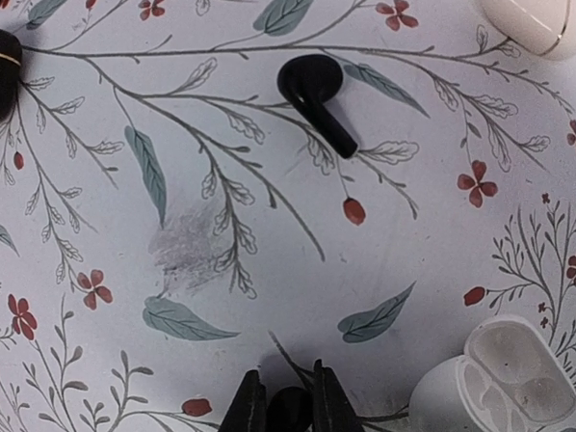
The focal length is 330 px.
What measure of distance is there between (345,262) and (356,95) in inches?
1.97

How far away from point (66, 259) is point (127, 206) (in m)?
0.033

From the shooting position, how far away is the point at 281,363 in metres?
0.096

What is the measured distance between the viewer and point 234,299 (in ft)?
0.315

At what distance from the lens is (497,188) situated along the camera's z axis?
0.092m

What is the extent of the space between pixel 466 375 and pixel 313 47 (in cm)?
10.8

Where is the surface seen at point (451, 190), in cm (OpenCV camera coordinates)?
(5.0, -0.8, 9.3)

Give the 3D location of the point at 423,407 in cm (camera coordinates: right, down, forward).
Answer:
(3.9, 5.5, 7.8)

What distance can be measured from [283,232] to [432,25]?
0.283 feet

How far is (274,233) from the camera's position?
0.312 feet

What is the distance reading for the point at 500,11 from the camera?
8.0 cm

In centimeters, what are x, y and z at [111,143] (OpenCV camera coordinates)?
(-5.9, -2.4, 9.7)

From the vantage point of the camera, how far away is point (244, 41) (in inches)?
3.74

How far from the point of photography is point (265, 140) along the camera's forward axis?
9.5 centimetres

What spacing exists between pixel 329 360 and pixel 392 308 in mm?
25

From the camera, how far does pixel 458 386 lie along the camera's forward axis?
0.237 feet

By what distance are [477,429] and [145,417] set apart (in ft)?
0.361

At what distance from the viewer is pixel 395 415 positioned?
9.4 centimetres
